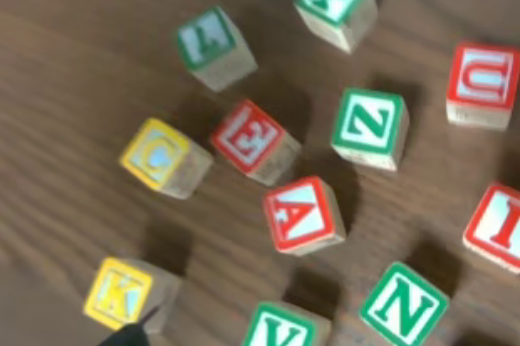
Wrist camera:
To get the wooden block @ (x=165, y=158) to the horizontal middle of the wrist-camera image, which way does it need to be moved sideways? right
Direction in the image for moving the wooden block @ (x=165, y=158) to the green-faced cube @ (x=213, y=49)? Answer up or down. up
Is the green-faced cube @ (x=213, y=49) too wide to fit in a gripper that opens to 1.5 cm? Yes
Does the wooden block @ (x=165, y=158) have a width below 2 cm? No
